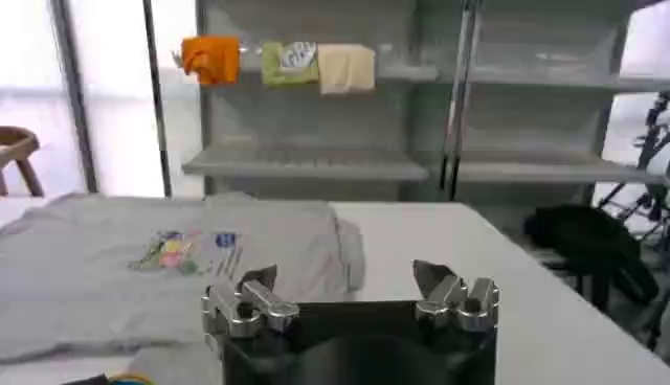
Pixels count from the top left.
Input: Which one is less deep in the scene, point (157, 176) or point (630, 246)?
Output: Closer: point (630, 246)
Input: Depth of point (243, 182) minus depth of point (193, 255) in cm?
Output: 111 cm farther.
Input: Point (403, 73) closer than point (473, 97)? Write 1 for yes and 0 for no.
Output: 1
